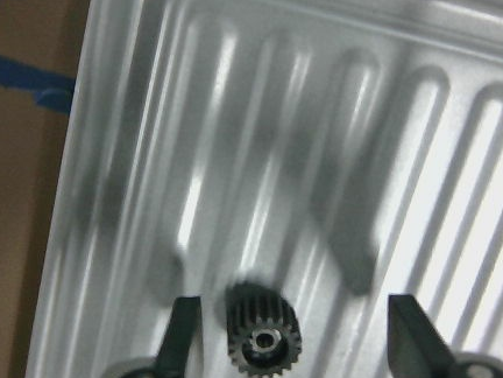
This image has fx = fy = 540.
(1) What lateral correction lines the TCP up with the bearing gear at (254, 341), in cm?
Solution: 1.2 cm left
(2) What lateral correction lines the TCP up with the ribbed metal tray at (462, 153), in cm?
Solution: 4.8 cm right
